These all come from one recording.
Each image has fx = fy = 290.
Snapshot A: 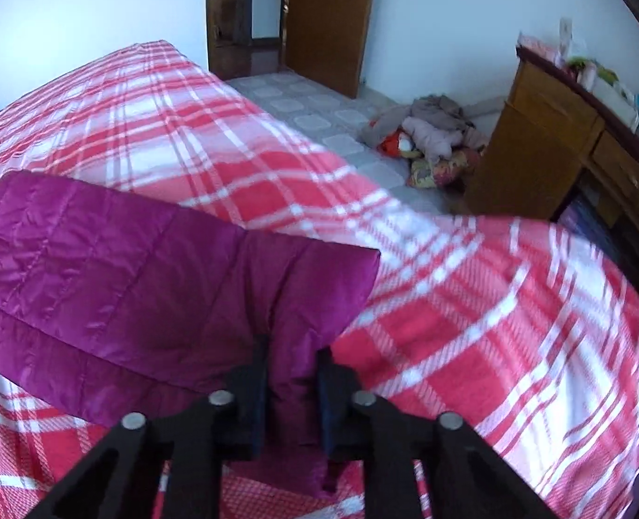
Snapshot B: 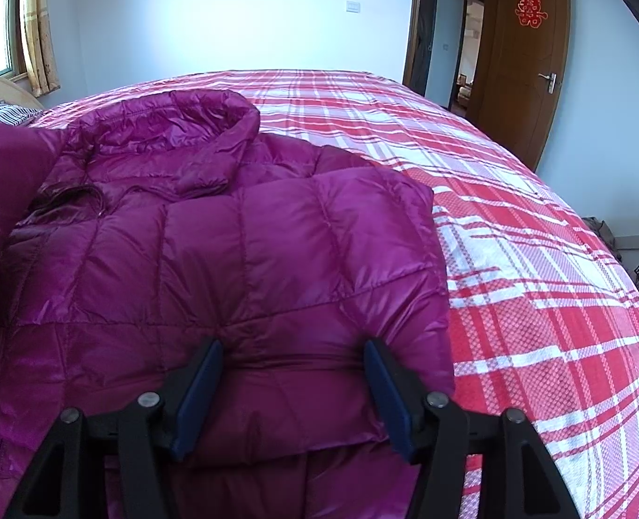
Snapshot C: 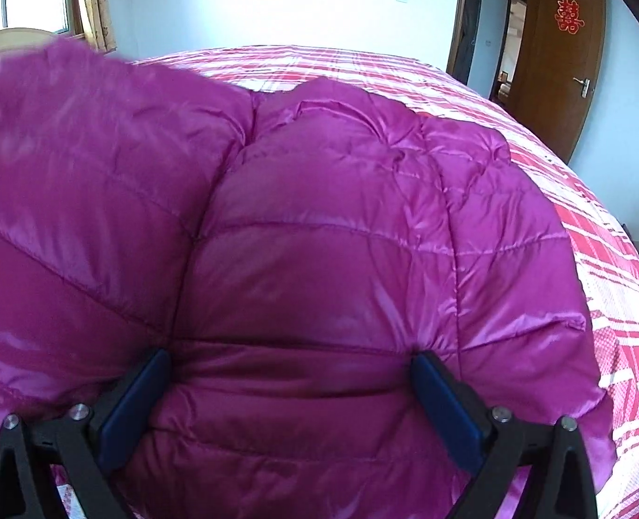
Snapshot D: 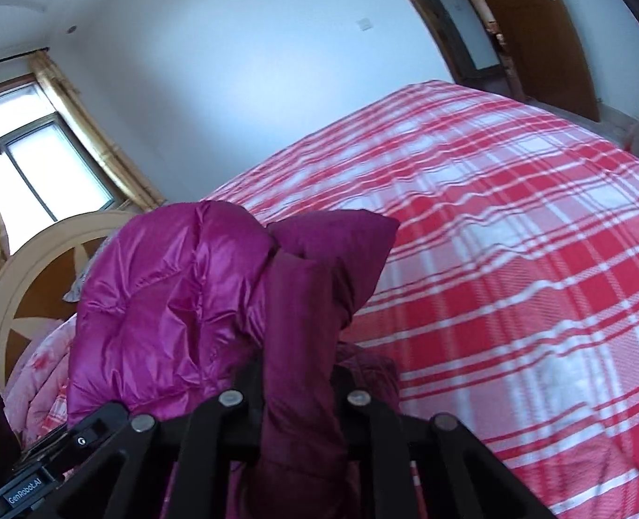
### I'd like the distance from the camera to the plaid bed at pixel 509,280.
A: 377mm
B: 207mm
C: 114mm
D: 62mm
B

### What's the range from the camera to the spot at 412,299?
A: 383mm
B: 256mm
B

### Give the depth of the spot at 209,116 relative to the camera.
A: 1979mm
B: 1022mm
A

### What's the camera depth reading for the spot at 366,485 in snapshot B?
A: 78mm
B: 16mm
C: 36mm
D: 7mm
A

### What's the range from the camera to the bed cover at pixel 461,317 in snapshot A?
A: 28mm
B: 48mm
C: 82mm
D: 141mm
D

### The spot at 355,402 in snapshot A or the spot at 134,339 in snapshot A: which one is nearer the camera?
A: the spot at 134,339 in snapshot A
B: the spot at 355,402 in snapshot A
B

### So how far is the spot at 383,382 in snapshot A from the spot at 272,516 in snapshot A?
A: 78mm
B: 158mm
A

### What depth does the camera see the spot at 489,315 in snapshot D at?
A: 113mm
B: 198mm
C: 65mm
B

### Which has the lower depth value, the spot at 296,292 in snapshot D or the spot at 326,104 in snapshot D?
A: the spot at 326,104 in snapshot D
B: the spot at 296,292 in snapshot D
B

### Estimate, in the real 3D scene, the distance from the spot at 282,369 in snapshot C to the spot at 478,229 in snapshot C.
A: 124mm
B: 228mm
A

